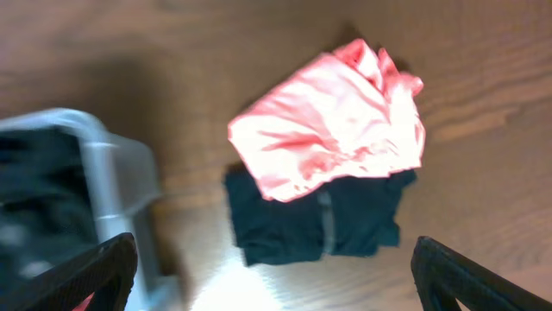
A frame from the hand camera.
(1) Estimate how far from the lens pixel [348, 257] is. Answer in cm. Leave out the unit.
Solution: 35.1
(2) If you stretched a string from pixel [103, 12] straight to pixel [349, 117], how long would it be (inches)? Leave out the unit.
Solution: 13.1
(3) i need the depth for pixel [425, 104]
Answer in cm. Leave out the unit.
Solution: 35.2
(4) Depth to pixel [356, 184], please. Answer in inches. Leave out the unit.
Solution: 12.6
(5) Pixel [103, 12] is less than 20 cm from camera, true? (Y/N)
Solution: N
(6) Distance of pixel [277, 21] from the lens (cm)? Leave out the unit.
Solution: 35.2
